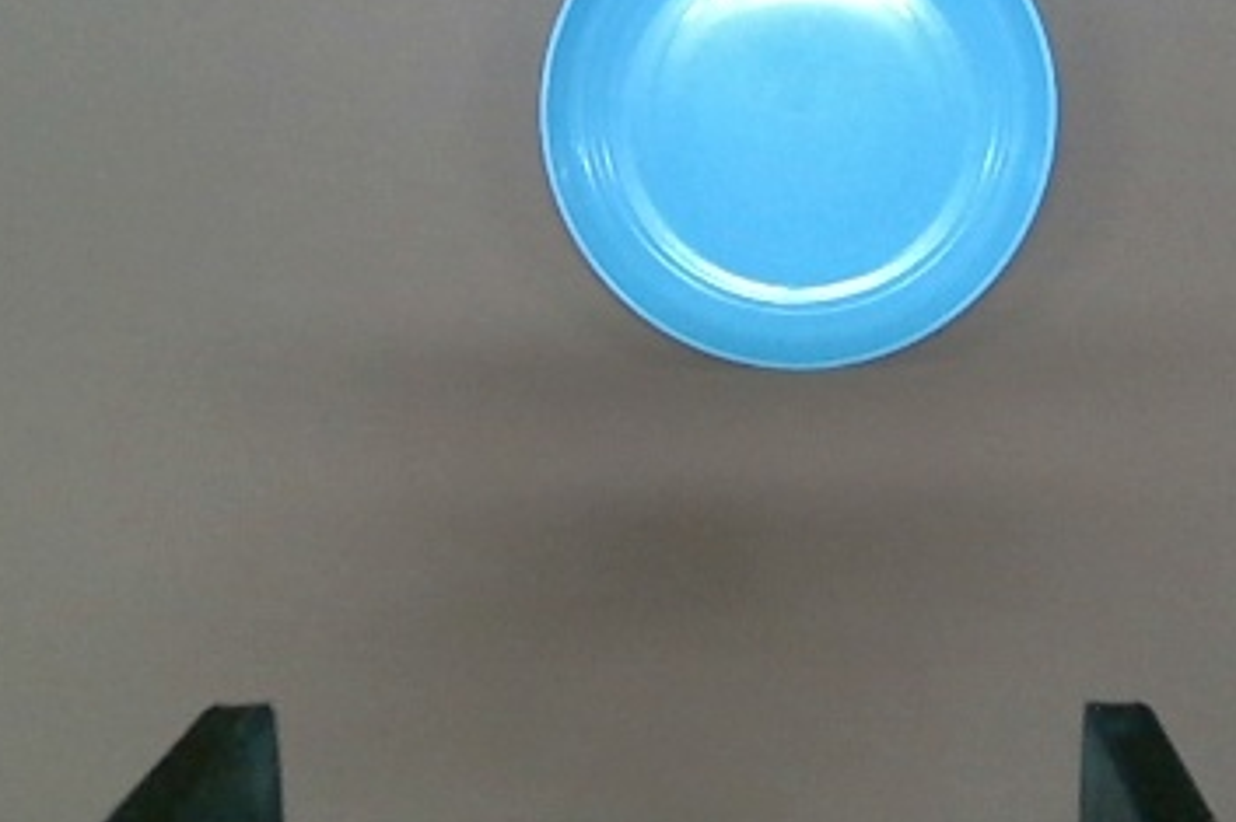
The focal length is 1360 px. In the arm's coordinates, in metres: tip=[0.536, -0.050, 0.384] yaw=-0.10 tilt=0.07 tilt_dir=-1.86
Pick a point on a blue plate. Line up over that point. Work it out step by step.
Blue plate: pixel (803, 75)
Going straight down, the gripper lands at: (758, 225)
Offset right in the picture ≈ 0.019 m
Offset up in the picture ≈ 0.060 m
Picture right, in the arm's axes = (cos(yaw), sin(yaw)) = (cos(-0.10), sin(-0.10)) = (0.995, -0.100)
Picture up, in the arm's axes = (-sin(yaw), cos(yaw)) = (0.100, 0.995)
Move = offset right · picture right + offset up · picture up = 0.019 · (0.995, -0.100) + 0.060 · (0.100, 0.995) = (0.025, 0.058) m
New position = tip + move = (0.536, -0.050) + (0.025, 0.058) = (0.561, 0.008) m
Length of the move = √(0.025² + 0.058²) = 0.063 m
Lined up before moving (within 0.02 m)? 0.063 ≥ 0.02, so no
